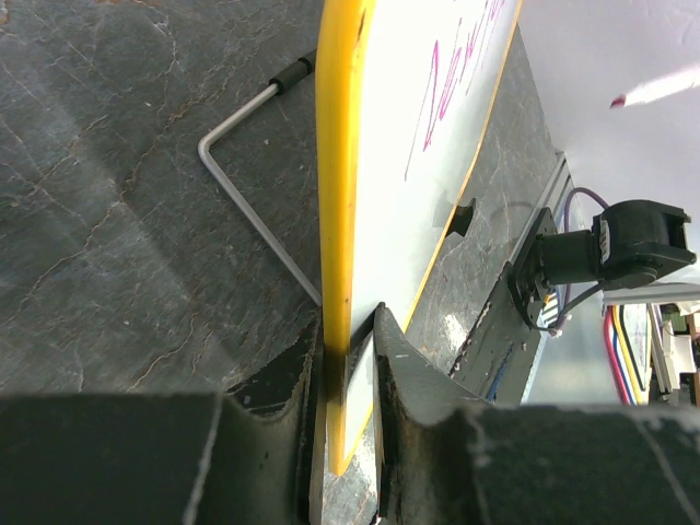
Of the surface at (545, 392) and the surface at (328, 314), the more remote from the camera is the surface at (545, 392).
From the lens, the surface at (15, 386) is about 5.3 inches away.
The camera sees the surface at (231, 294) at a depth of 7.9 inches.
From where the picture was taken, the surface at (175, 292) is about 7.1 inches away.
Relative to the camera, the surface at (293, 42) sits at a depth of 10.1 inches.
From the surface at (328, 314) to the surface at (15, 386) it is 4.4 inches.
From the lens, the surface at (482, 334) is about 15.8 inches away.
